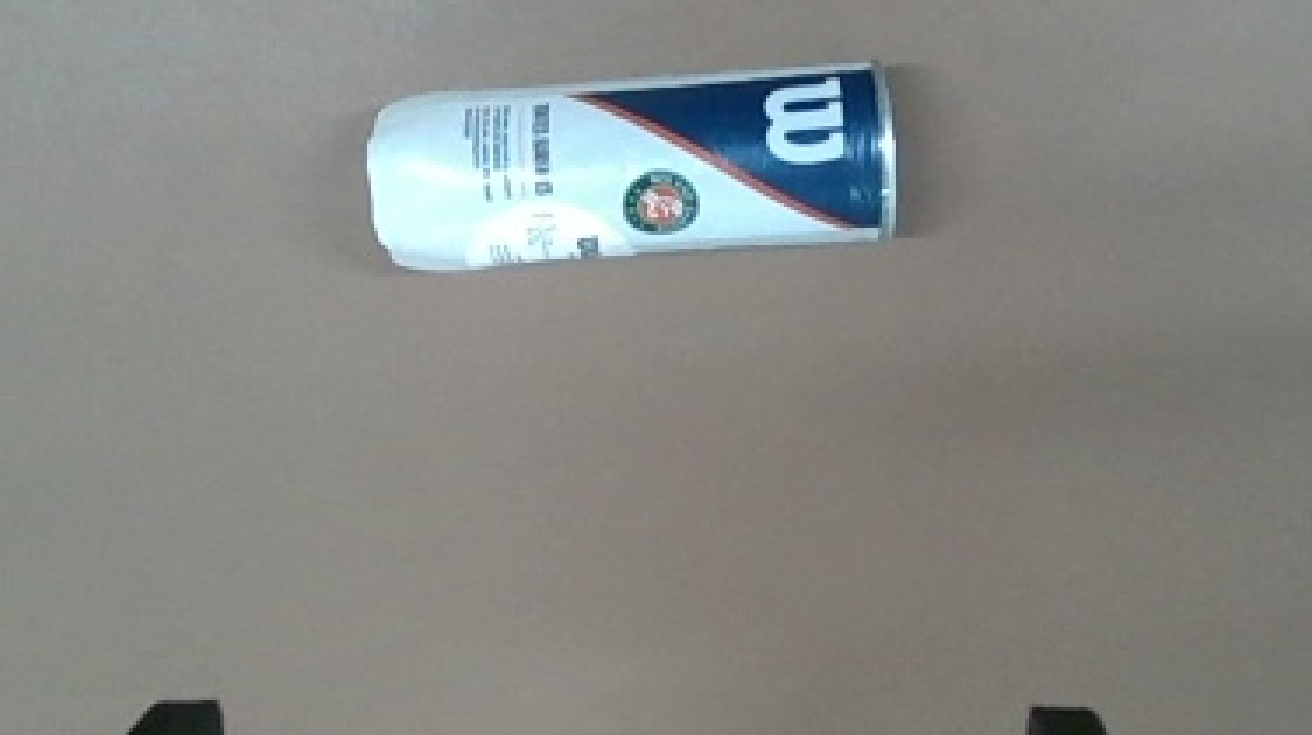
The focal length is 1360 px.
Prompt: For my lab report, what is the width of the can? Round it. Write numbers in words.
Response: Seven centimetres.

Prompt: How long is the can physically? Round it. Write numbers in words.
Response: Twenty-one centimetres.

